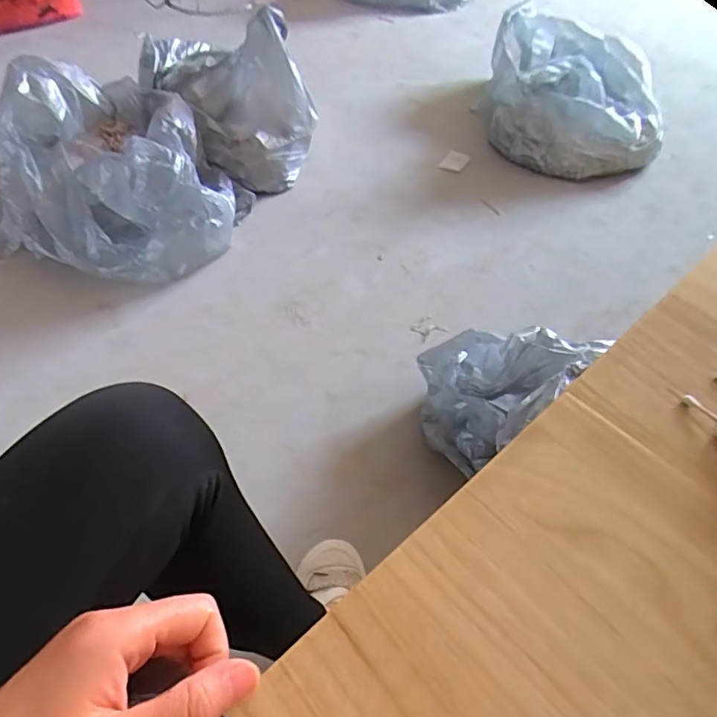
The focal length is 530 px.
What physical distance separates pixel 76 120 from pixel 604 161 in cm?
124.4

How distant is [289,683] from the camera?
22.8 centimetres

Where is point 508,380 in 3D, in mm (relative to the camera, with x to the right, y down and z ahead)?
(199, 30, 705)

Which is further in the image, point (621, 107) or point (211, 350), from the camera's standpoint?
point (621, 107)

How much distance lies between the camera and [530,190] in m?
1.39

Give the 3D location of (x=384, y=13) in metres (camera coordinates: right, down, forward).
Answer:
(0.103, -1.333, 2.136)

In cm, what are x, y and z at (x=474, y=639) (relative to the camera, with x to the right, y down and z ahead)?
(5.4, 13.1, 24.3)

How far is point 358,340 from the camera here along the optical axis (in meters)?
1.03

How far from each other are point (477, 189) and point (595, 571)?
1295 mm

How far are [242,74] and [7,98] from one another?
0.48 meters

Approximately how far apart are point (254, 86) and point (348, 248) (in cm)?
43.4

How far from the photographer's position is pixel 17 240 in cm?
113.1

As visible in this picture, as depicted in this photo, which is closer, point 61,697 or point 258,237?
point 61,697

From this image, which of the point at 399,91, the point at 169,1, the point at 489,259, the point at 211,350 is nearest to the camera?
the point at 211,350

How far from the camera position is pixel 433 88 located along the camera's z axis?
1.70m

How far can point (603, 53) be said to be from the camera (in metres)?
1.38

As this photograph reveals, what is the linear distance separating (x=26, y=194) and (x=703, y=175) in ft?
5.10

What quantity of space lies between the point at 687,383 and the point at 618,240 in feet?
3.35

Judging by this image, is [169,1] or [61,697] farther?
[169,1]

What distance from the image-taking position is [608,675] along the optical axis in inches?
9.20

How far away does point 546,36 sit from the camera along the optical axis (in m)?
1.42

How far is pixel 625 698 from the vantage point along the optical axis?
228mm

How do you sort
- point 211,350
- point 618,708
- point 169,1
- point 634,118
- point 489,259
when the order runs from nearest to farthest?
point 618,708 < point 211,350 < point 489,259 < point 634,118 < point 169,1
